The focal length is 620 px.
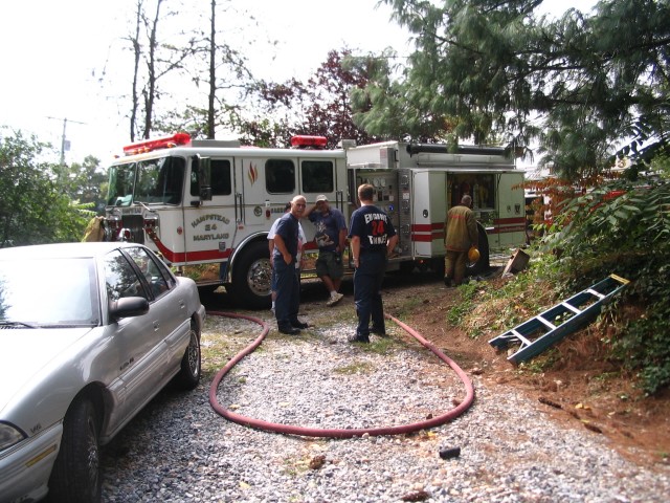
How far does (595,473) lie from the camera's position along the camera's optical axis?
11.6ft

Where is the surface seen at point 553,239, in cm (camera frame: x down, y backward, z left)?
(-12, -642, -226)

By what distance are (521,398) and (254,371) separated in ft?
8.41

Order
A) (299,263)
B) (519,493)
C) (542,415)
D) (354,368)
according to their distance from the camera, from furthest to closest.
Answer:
(299,263)
(354,368)
(542,415)
(519,493)

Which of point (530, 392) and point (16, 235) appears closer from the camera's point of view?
point (530, 392)

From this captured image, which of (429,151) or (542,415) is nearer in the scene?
(542,415)

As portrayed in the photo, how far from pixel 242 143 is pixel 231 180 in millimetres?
7434

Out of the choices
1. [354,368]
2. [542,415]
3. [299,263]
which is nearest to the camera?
[542,415]

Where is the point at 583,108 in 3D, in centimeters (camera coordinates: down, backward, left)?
(-155, -674, -270)

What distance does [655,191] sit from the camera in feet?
19.2

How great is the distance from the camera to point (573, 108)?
22.7 ft

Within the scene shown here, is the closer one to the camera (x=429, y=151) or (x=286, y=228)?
(x=286, y=228)

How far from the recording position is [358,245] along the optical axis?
6.88 meters

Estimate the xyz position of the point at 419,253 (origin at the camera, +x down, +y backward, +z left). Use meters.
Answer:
(0.03, -11.50, -1.56)

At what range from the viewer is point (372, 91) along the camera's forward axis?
9102mm

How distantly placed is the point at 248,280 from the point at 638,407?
6286 mm

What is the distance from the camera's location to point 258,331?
8125 millimetres

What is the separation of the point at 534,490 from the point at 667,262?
115 inches

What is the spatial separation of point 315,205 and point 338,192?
36.8 inches

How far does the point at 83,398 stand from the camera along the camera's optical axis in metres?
3.38

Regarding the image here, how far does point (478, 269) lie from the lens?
1248 cm

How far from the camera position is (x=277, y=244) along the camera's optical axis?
753cm

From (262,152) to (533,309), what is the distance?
508 centimetres
